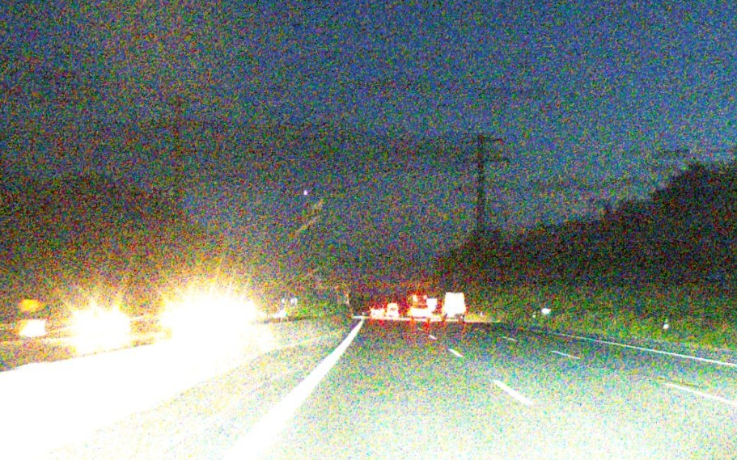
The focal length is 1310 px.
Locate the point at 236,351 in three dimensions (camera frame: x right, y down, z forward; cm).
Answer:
(-322, 284, 3210)

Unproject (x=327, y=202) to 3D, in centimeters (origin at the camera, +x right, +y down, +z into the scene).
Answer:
(-249, -156, 7972)

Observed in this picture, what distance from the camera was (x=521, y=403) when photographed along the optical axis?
19.8 meters

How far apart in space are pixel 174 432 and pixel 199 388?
7.57m

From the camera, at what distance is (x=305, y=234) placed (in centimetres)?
7387

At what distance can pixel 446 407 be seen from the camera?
744 inches

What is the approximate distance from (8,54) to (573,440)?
11282 millimetres

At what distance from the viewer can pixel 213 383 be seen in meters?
24.1

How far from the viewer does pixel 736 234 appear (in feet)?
220

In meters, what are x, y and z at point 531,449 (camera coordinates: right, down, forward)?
(1.71, 2.20, 13.60)

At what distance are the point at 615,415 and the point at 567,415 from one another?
2.18ft

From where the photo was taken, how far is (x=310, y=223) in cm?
7294

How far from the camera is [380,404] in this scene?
19.1 meters

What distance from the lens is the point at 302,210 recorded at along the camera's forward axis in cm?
7428

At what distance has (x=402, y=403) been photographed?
64.7ft
